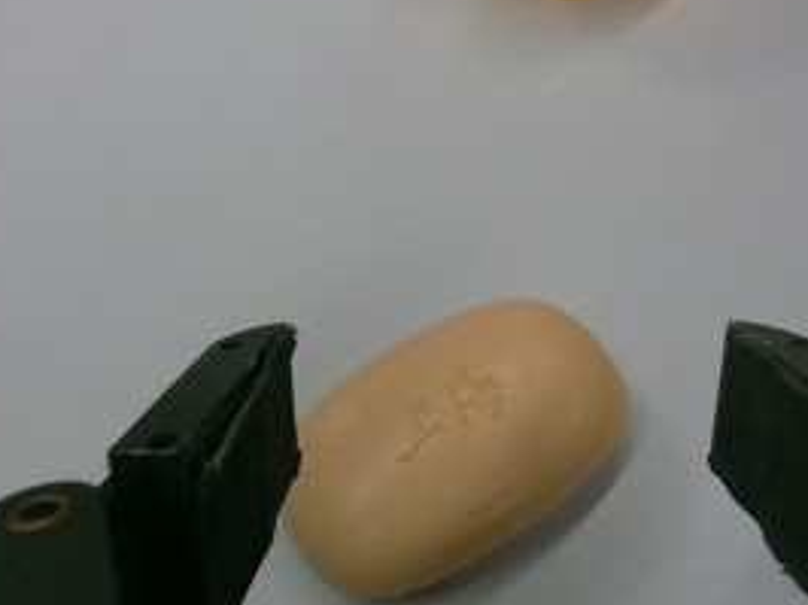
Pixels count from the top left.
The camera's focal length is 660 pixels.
Jaw opening for the soap?
A) 5.8 cm
B) 16.5 cm
C) 9.8 cm
A) 5.8 cm
How far away does the soap sit from the point where this was shot?
A) 7.5 cm
B) 16.0 cm
B) 16.0 cm
